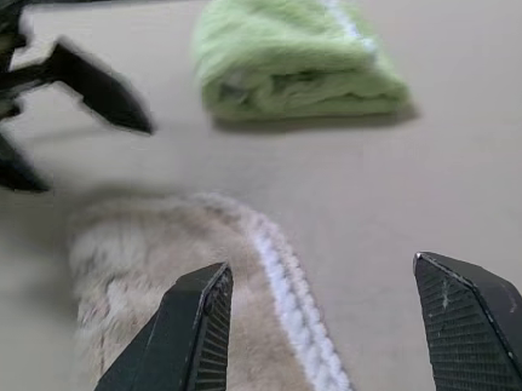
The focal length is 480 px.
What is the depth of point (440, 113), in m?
0.386
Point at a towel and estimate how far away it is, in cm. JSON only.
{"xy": [284, 52], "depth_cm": 34.1}
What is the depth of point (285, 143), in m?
0.351
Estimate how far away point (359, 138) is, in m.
0.358
